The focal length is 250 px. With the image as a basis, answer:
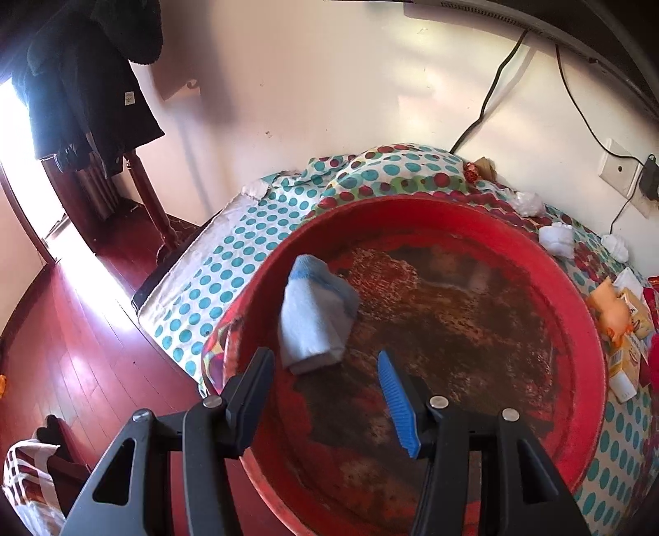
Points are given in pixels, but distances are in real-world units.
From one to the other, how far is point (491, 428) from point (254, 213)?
23.21 inches

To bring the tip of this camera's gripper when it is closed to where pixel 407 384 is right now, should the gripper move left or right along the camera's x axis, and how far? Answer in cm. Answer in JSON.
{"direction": "right", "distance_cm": 3.0}

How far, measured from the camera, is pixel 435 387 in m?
0.162

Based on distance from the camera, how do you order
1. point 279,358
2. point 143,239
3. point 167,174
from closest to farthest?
point 279,358 → point 167,174 → point 143,239

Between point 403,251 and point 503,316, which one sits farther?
point 403,251

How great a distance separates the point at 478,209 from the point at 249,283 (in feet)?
0.816

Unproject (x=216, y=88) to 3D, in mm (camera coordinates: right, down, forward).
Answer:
(-307, -555, 503)

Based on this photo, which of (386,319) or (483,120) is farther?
(483,120)

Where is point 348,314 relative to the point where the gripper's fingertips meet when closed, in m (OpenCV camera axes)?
(0.016, -0.014, 0.050)

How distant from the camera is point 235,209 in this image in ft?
1.895

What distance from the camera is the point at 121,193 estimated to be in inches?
64.47

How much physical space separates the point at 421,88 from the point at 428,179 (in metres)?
0.191

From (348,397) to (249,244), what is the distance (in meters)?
0.404

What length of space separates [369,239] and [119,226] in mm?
2091

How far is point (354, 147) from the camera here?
484mm

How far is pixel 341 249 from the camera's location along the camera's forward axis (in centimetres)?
24.9

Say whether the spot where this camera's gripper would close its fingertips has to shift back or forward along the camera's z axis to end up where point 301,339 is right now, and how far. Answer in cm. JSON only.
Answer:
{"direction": "forward", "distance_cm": 2.0}

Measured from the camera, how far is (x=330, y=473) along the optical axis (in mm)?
129

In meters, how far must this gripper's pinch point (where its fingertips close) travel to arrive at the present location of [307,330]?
0.023

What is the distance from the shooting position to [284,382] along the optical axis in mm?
171

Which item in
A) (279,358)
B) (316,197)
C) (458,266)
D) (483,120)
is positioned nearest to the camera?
(279,358)

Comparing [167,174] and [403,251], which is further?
[167,174]

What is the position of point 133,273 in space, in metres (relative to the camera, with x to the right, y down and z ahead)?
(-1.076, -0.065, 1.115)

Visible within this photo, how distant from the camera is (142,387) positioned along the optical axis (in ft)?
2.390

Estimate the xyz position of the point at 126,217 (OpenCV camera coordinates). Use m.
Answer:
(-1.604, -0.546, 1.519)

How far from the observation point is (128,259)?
1.195 meters

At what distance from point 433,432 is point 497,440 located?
0.071 ft
